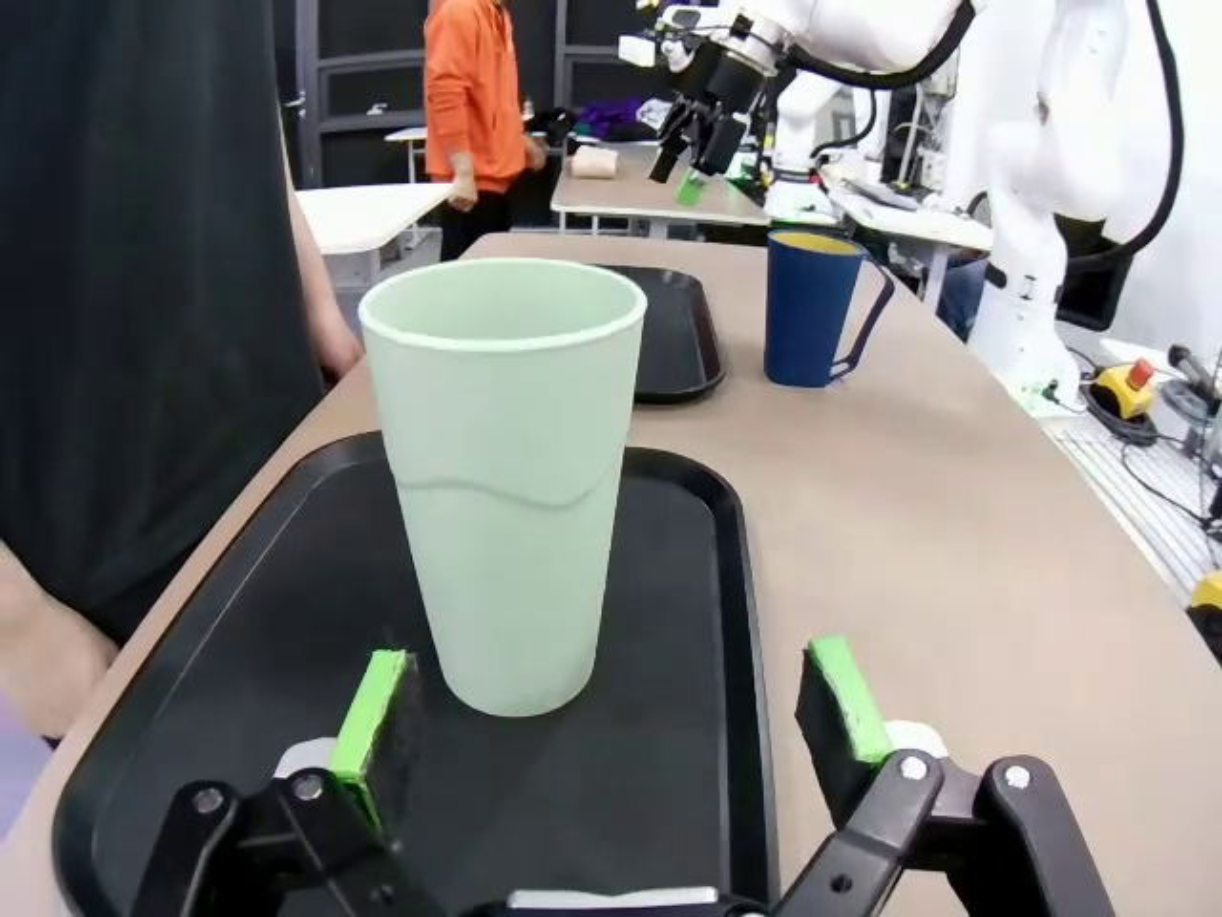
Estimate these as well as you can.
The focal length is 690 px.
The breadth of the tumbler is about 7.2cm.
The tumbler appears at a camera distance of 19.1cm.
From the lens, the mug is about 50.7cm away.
